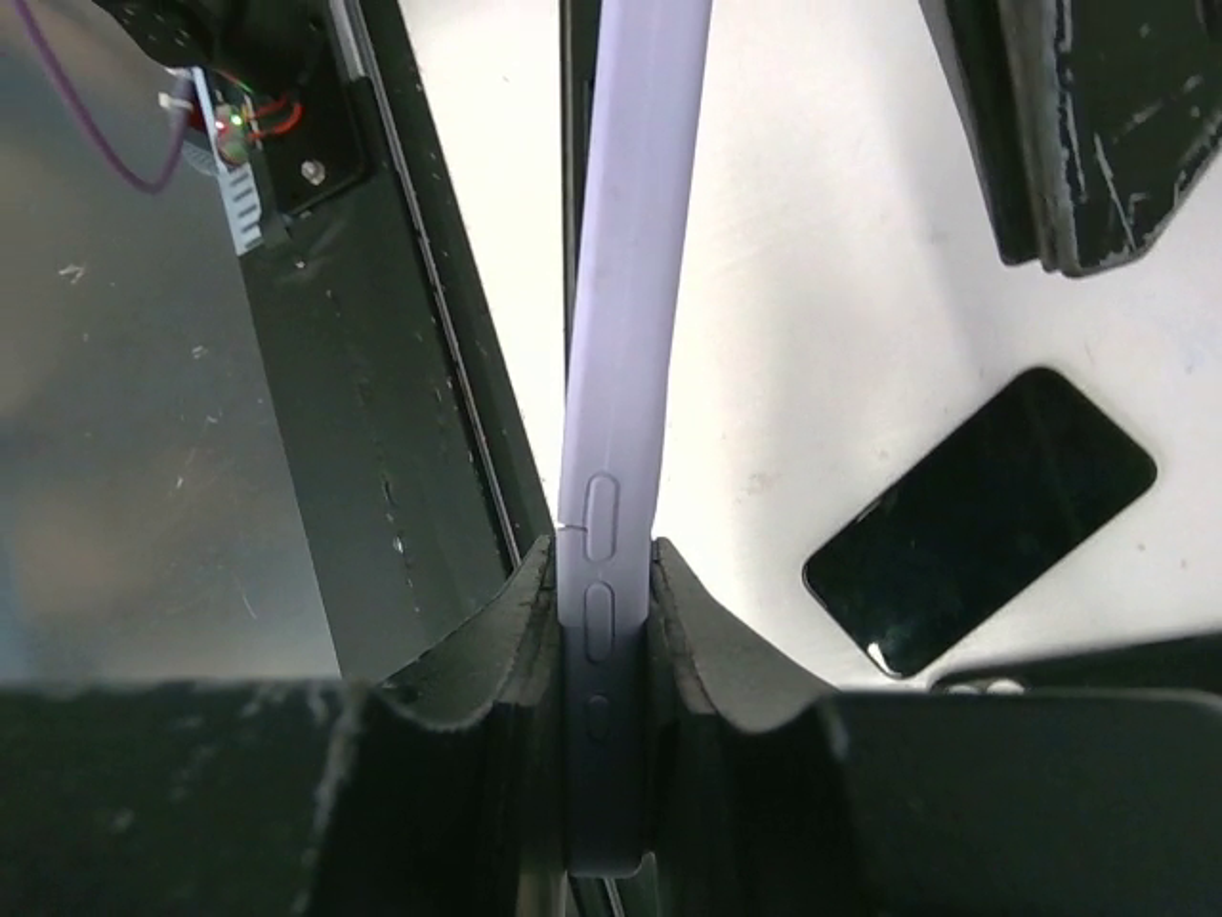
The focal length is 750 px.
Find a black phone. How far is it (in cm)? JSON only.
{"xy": [1037, 469], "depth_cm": 32.3}
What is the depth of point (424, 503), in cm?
43.5
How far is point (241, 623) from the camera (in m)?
0.48
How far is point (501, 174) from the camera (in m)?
0.42
